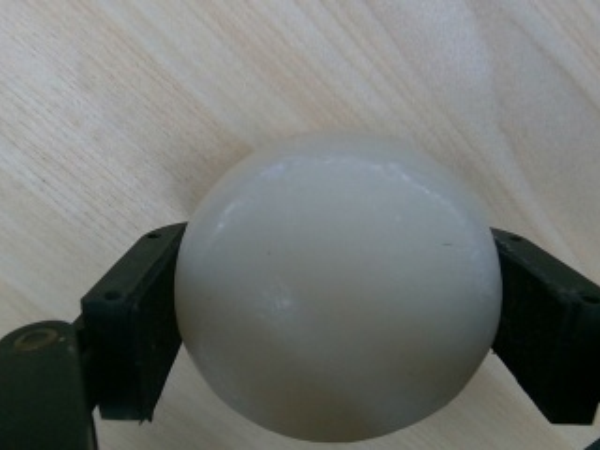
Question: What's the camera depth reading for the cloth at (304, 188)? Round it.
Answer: not in view

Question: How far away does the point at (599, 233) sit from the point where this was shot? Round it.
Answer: 13 centimetres

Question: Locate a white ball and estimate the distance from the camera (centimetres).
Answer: (336, 289), 7 centimetres

